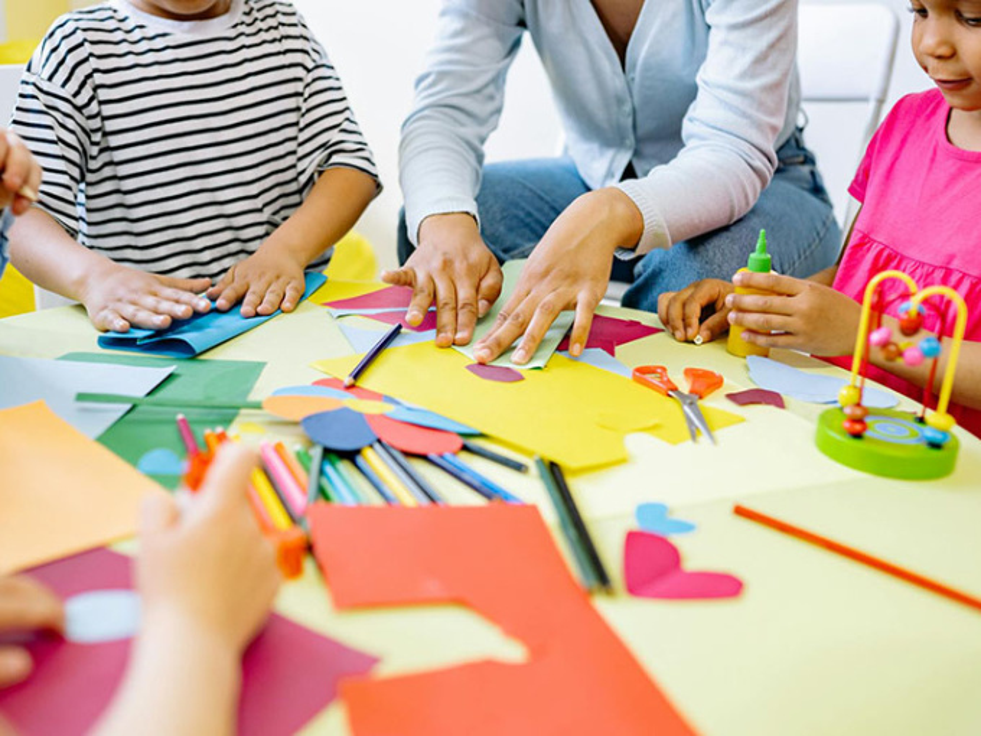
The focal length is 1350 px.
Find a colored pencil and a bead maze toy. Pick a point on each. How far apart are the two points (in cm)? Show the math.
Colored pencil: at (163, 401), depth ≈ 101.8 cm
Bead maze toy: at (889, 425), depth ≈ 100.8 cm
Gap in the image plane ≈ 54.2 cm
Depth gap = 101.8 - 100.8 = 1.0 cm
Total distance = sqrt(gap in the image plane^2 + depth gap^2) = sqrt(54.2^2 + 1.0^2) = 54.2 cm
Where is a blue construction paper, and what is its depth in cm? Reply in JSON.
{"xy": [194, 329], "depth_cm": 119.0}
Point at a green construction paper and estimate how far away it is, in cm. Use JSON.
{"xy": [175, 386], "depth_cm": 106.7}
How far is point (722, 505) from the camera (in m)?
0.92
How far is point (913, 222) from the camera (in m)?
1.35
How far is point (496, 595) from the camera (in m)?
0.81
